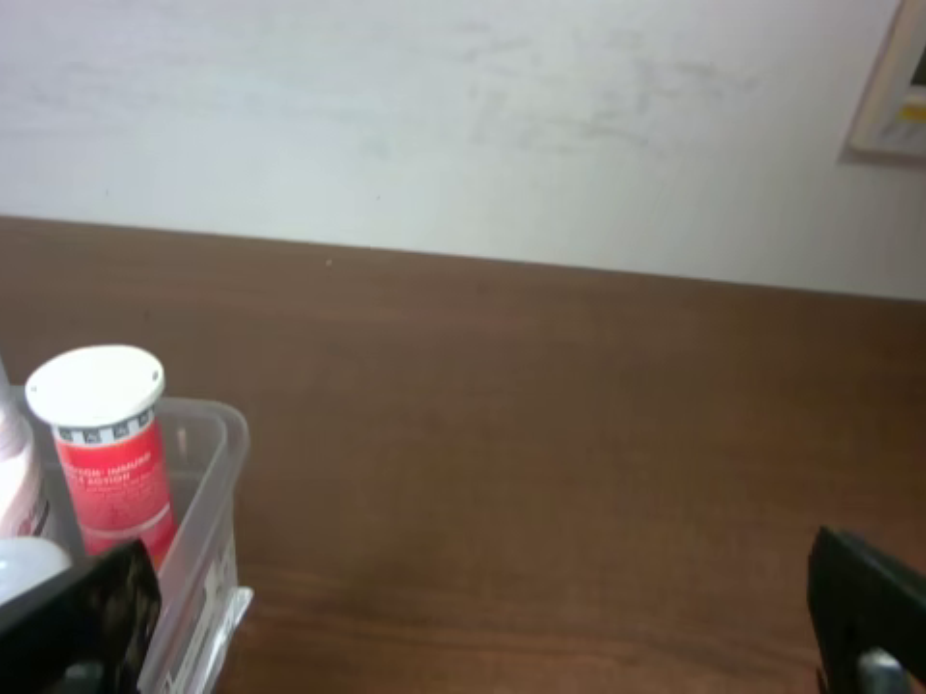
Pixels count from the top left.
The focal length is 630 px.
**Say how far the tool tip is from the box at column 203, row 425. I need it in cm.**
16.4 cm

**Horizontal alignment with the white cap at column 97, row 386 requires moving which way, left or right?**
left

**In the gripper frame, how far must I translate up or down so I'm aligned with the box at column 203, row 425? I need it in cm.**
down: 5.1 cm

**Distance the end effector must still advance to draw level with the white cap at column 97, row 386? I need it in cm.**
8.0 cm

